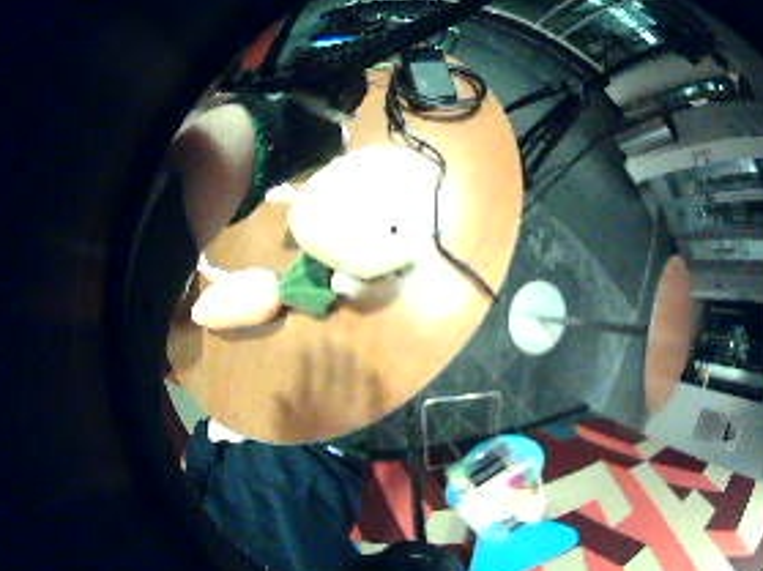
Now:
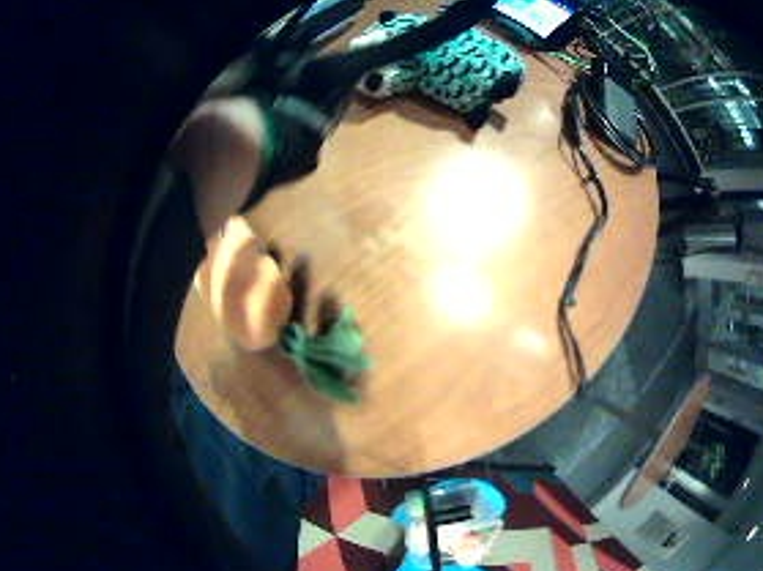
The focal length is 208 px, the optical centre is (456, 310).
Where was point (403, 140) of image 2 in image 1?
[291, 191]
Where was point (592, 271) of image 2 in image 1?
[453, 206]
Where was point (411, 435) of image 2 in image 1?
[372, 375]
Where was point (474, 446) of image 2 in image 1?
[425, 370]
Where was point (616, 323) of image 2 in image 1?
[504, 234]
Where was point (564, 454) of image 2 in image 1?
[592, 388]
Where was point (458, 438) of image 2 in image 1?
[407, 366]
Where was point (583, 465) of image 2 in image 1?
[615, 392]
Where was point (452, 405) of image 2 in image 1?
[388, 340]
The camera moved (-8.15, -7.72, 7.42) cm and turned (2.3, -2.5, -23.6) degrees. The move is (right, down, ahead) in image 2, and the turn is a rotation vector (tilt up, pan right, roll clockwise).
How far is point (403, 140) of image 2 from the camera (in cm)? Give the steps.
In image 1: (291, 191)
Lens distortion: too large to triangulate
Depth by eye ≈ 13.2 cm
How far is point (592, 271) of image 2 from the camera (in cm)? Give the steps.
In image 1: (453, 206)
Lens distortion: too large to triangulate
Depth by eye ≈ 19.4 cm
